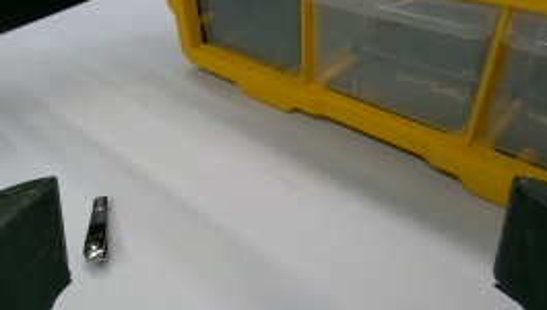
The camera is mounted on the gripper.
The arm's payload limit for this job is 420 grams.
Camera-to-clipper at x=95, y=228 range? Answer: I'd say 25.5cm.
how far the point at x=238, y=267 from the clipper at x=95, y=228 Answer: It comes to 8.9cm.
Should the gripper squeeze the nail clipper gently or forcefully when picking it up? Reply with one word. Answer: Gently
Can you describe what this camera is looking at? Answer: A small, shiny nail clipper lies on a plain white surface near the left side. Behind it is a yellow-framed organizer with clear compartments, and the dark tips of a gripper show at the left and right edges.
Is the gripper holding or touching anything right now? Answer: No, the gripper is open and isn't holding anything.
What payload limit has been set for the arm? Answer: 420 grams
